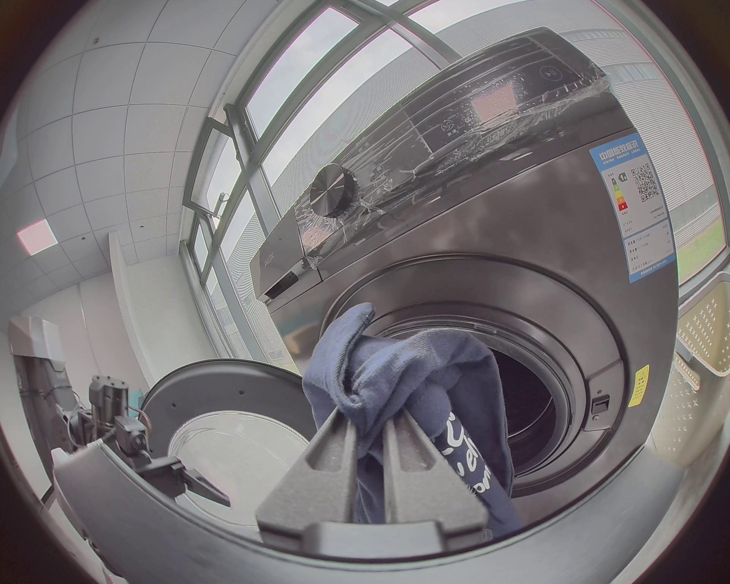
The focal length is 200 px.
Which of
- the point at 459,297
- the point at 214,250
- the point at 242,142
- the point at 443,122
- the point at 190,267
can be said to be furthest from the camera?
the point at 190,267

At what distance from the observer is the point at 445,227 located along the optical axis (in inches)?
6.27

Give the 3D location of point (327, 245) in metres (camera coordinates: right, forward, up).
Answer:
(-0.046, 0.230, 0.055)

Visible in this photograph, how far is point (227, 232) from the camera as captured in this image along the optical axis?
6.713 ft

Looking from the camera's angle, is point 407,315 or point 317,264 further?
point 317,264

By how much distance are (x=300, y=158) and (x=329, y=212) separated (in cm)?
139.2

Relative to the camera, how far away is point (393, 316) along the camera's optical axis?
231mm

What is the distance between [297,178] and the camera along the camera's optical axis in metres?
1.258

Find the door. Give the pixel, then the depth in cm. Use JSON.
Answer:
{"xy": [229, 395], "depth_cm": 25.6}

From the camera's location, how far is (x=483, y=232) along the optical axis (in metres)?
0.144

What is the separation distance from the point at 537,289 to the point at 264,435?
409mm

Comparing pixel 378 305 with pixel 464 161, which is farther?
pixel 378 305

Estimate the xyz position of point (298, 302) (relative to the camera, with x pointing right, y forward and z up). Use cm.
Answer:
(-11.0, 31.2, -1.8)

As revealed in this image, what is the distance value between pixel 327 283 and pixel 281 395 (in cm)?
20.5

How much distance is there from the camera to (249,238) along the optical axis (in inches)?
69.13

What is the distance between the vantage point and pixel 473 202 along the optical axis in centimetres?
14.0

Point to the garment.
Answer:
[425, 380]

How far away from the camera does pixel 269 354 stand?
2.179m

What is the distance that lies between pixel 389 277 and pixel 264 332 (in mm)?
2266
